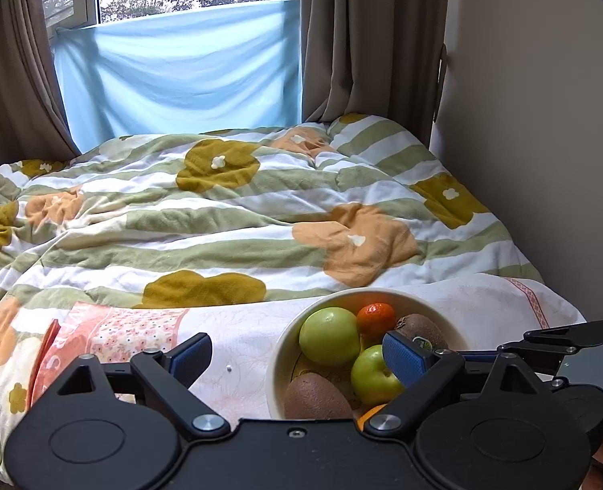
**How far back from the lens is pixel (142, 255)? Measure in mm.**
636 mm

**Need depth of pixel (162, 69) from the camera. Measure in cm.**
108.0 cm

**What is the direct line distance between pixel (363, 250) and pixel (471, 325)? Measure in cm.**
35.2 cm

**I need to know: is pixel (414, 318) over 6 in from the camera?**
yes

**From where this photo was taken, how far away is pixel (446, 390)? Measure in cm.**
7.5 cm

